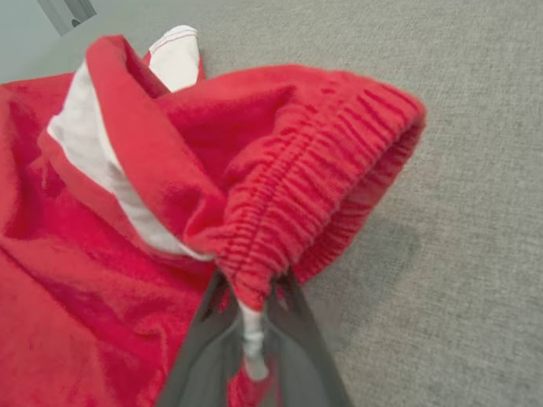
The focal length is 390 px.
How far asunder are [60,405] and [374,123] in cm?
12.3

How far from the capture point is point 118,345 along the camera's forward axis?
0.124m

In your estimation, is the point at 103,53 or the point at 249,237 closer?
the point at 249,237

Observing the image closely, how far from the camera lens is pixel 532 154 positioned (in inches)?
5.83

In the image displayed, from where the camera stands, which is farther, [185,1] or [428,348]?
[185,1]

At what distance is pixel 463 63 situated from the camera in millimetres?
193

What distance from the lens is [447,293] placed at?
0.410 ft

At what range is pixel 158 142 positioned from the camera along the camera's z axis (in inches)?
4.12

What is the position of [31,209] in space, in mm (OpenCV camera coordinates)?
(-98, 2, 151)

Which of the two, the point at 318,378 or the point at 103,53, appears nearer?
the point at 318,378

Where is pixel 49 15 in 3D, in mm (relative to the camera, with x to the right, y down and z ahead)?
(-482, -410, 826)

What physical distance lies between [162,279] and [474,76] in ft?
0.530

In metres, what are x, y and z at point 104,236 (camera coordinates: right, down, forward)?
(-0.065, 0.013, 0.147)

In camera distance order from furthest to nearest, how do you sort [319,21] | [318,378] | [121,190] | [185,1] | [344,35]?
[185,1] > [319,21] > [344,35] > [121,190] > [318,378]

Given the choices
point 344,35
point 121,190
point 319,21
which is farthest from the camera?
point 319,21

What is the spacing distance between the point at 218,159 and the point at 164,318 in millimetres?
58

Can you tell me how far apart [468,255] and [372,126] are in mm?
62

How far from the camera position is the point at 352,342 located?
0.125 m

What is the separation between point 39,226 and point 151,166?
7.9 cm

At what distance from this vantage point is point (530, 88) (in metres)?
0.170

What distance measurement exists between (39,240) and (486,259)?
15.5 cm

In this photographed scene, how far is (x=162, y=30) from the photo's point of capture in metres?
0.348

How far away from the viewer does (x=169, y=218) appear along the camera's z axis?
10.0 cm
